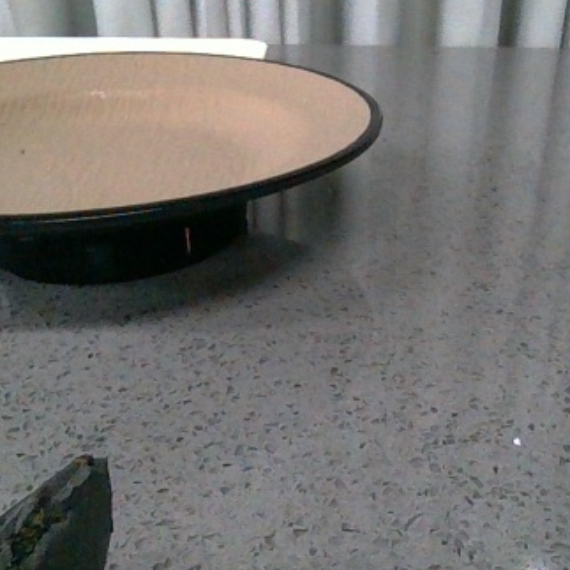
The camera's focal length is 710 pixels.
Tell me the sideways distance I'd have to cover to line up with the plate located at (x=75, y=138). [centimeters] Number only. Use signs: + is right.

-12.7

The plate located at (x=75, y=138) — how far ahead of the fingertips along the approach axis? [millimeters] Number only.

257

